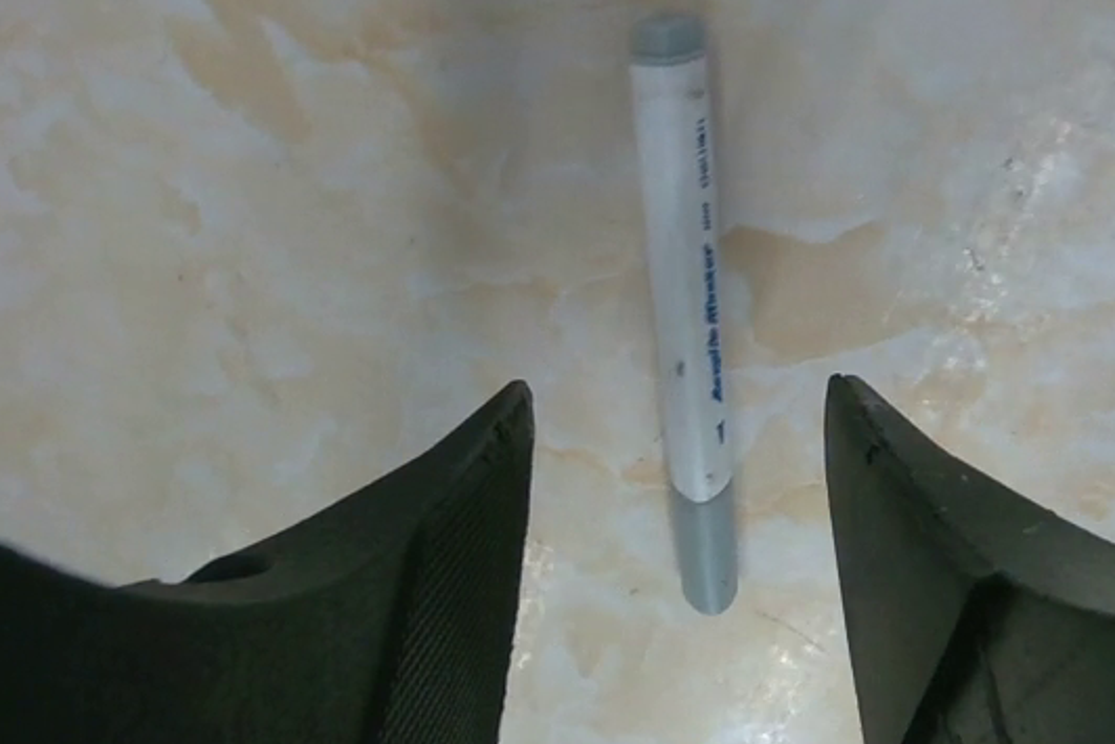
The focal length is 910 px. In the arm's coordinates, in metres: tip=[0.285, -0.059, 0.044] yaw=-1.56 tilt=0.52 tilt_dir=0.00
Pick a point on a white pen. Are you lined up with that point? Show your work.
White pen: at (686, 281)
Where the gripper would land: (685, 330)
Error right in the image ≈ 0.000 m
Error up in the image ≈ 0.009 m
Image right, in the arm's axes = (cos(yaw), sin(yaw)) = (cos(-1.56), sin(-1.56)) = (0.011, -1.000)
Image up, in the arm's axes = (-sin(yaw), cos(yaw)) = (1.000, 0.011)
Move = error right · image right + error up · image up = 0.000 · (0.011, -1.000) + 0.009 · (1.000, 0.011) = (0.009, 0.000) m
New position = tip + move = (0.285, -0.059) + (0.009, 0.000) = (0.294, -0.059) m
Distance to move = √(0.009² + 0.000²) = 0.009 m
Lined up (within 0.02 m)? 0.009 < 0.02, so yes
